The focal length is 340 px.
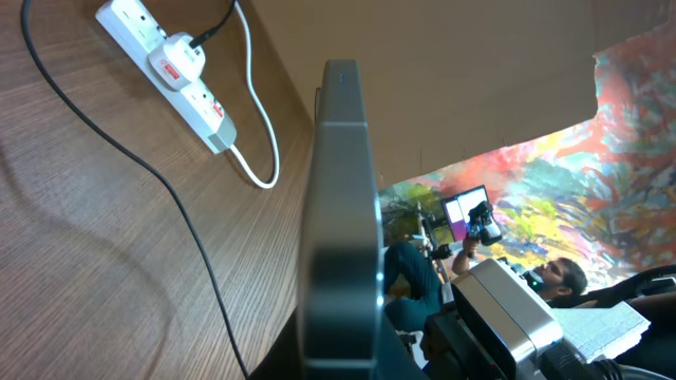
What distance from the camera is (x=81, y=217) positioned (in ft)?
0.937

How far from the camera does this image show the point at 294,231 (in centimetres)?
63.0

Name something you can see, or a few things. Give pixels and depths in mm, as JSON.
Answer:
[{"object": "phone", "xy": [340, 211], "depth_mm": 58}]

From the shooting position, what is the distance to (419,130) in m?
0.878

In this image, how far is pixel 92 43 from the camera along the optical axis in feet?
1.136

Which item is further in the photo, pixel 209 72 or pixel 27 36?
pixel 209 72

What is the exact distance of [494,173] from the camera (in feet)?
8.677

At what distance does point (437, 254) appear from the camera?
218.6cm

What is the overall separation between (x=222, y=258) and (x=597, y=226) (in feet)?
10.853

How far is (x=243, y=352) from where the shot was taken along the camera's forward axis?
416 mm

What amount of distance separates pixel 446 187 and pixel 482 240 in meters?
0.698

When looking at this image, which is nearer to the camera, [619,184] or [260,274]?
[260,274]

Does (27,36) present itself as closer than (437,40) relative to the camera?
Yes

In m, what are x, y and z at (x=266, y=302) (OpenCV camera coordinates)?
(-0.103, 0.160, 0.489)

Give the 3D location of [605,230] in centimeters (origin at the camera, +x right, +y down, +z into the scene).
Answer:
(222.0, 33.1, 281.4)

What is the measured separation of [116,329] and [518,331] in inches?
12.00

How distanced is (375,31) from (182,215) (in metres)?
0.593

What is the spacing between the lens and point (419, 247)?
224.3cm
